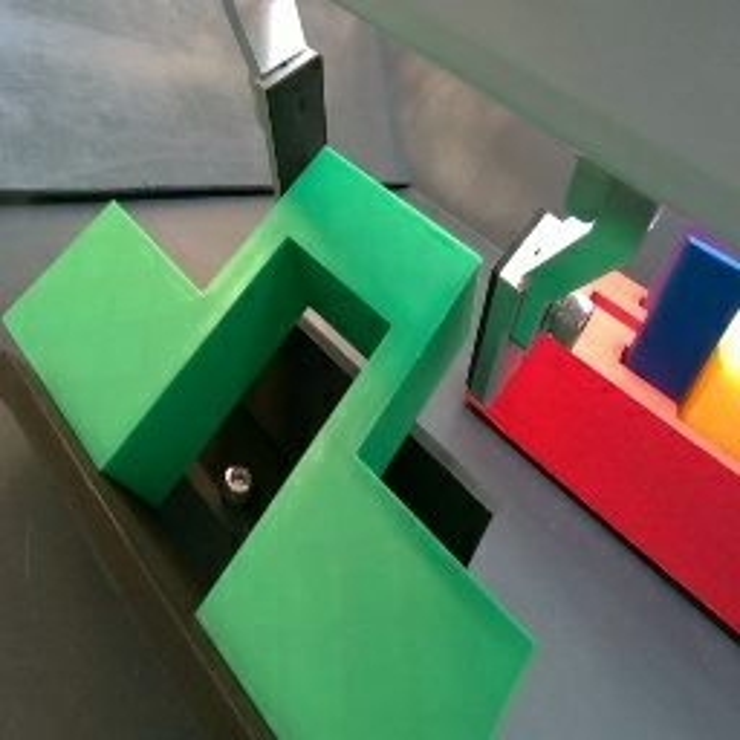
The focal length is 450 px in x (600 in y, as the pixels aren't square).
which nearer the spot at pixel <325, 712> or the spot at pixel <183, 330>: spot at pixel <325, 712>
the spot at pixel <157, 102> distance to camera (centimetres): 31.3
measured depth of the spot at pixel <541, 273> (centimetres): 10.0
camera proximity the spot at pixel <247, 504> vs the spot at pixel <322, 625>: spot at pixel <322, 625>
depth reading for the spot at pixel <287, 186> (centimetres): 15.4
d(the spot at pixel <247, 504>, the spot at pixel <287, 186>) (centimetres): 8.4
